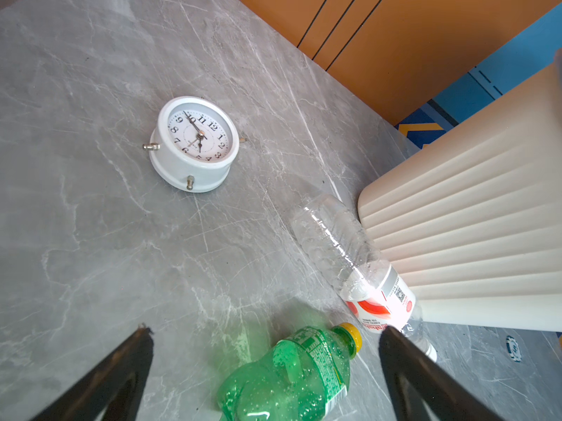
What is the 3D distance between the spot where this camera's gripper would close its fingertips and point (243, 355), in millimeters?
159

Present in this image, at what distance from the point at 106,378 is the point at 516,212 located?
0.979 ft

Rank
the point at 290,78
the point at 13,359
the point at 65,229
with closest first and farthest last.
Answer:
the point at 13,359 < the point at 65,229 < the point at 290,78

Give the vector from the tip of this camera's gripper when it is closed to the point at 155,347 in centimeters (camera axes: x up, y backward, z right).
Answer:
(-5.8, -9.9, -9.9)

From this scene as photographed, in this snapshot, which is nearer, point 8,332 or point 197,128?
point 8,332

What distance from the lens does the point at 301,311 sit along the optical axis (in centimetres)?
27.5

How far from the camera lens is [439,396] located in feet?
0.232

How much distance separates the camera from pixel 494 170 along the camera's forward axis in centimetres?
22.8

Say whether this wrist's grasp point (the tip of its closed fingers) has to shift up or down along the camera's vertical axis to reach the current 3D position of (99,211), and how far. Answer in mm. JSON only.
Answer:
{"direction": "up", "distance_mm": 49}

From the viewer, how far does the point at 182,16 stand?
329mm

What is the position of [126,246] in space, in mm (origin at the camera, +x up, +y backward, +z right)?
(-30, -205, -140)

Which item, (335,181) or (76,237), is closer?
(76,237)

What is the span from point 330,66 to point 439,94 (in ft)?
0.734

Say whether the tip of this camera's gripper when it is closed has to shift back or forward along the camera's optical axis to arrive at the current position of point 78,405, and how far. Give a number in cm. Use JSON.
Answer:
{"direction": "back", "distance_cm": 3.9}

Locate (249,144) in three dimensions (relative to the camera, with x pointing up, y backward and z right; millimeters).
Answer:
(83, -315, -44)

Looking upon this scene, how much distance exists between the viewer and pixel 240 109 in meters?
0.327

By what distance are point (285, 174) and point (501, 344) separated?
19.74 inches

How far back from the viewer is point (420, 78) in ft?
1.528

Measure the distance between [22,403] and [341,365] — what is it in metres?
0.238

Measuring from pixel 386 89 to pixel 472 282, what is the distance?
0.385m

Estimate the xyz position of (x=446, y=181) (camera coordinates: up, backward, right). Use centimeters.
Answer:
(3.0, -26.3, 17.5)

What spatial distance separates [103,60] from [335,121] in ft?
1.143

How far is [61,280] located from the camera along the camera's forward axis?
17.6cm

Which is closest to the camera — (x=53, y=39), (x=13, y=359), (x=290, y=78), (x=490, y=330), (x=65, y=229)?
(x=13, y=359)

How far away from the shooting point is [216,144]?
247 mm

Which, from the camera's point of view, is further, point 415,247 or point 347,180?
point 347,180

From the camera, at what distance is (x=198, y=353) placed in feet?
0.683
